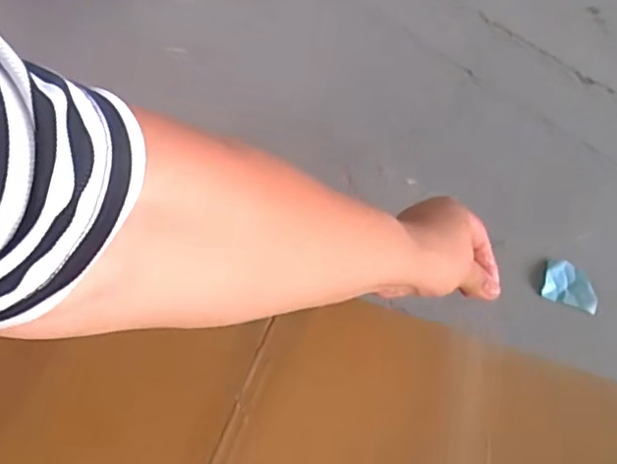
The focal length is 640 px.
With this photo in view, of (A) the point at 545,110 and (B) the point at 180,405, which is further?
(A) the point at 545,110

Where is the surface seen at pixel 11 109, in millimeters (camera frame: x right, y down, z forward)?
(-102, -42, 218)

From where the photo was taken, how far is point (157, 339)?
0.505m

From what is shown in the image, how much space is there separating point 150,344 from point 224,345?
2.29 inches

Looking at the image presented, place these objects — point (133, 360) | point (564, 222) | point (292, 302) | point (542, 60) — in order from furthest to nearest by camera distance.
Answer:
point (542, 60), point (564, 222), point (133, 360), point (292, 302)

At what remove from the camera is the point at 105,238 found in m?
0.251

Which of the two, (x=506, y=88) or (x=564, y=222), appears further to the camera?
(x=506, y=88)

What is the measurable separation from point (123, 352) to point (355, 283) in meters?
0.211

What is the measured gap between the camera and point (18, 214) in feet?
0.712

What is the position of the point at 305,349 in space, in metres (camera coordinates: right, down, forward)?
(-0.003, 0.100, 0.544)

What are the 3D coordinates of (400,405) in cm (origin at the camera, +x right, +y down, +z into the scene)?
(7.7, 14.6, 53.3)

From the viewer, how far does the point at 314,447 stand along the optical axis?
544 mm

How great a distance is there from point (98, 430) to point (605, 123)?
1621 mm

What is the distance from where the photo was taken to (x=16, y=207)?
0.709ft

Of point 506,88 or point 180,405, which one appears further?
point 506,88

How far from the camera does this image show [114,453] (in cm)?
50.9

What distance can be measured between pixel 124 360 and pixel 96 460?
0.083 meters

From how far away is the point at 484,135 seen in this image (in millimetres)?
1931

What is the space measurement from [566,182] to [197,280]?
4.533 ft

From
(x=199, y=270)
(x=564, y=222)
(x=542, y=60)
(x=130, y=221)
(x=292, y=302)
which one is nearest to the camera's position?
(x=130, y=221)

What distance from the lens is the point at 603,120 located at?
1.726 metres

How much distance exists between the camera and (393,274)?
16.69 inches
